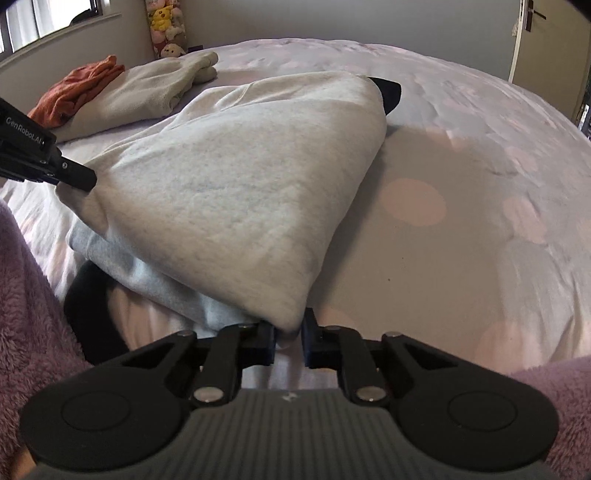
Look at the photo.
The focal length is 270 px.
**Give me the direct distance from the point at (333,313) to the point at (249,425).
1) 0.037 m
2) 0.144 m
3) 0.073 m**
2

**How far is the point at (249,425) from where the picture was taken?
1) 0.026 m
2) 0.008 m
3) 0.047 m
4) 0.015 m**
3

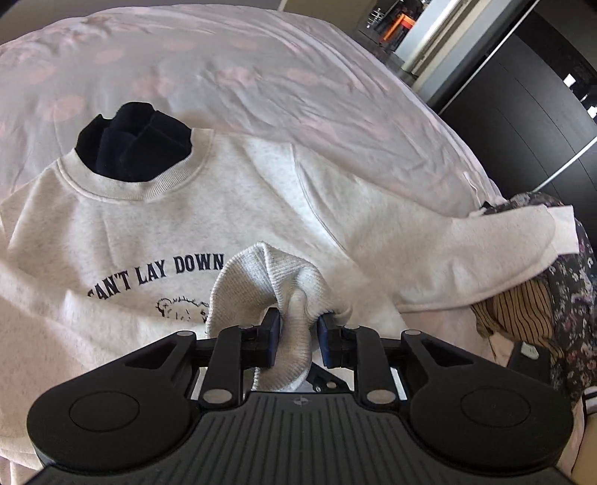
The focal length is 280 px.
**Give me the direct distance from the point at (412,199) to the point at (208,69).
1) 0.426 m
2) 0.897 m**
1

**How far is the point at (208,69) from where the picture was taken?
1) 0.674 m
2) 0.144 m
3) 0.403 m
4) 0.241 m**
3

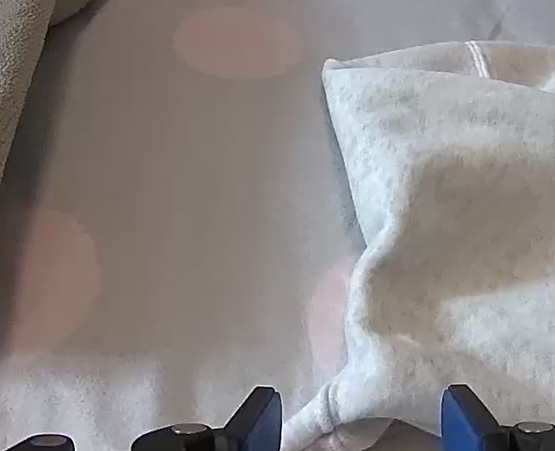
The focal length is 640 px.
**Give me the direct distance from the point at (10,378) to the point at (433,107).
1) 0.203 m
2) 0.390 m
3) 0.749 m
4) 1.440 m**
1

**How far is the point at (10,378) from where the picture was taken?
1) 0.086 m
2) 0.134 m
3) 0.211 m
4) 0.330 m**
3

